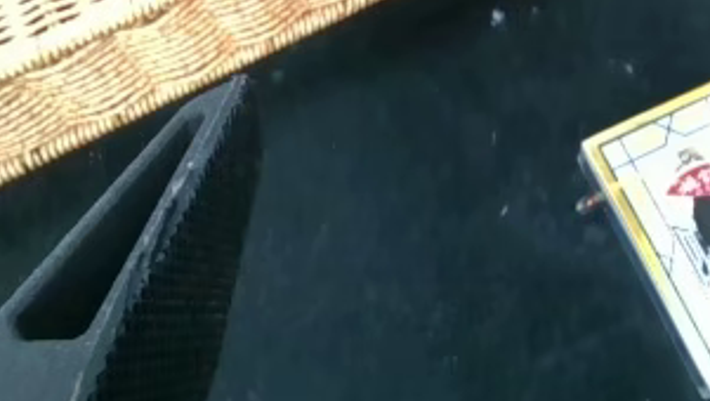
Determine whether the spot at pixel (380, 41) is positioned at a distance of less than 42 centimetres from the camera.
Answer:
yes
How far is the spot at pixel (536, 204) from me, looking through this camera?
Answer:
27.9 centimetres
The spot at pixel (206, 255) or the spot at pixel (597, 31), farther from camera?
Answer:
the spot at pixel (597, 31)
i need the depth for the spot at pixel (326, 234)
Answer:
29.0 centimetres
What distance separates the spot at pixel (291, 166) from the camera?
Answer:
29.9 centimetres
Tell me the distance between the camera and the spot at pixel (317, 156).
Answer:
29.8 centimetres
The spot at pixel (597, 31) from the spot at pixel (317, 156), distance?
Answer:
12.1 centimetres
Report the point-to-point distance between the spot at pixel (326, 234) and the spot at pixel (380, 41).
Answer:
8.0 centimetres
